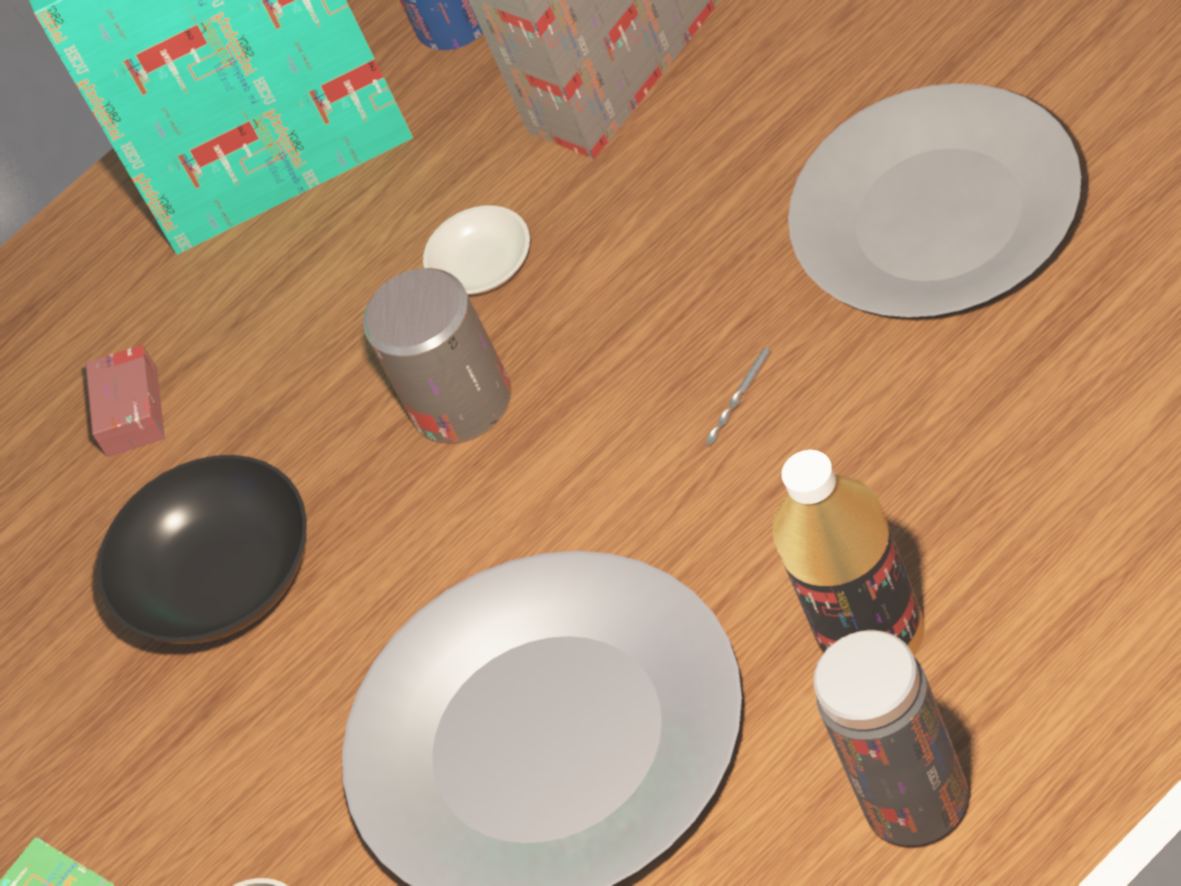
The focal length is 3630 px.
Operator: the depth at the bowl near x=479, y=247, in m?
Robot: about 2.61 metres
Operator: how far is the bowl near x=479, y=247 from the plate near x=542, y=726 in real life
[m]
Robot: about 0.41 metres
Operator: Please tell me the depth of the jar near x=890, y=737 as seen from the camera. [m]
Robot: about 2.12 metres
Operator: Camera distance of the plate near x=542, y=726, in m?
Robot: about 2.35 metres
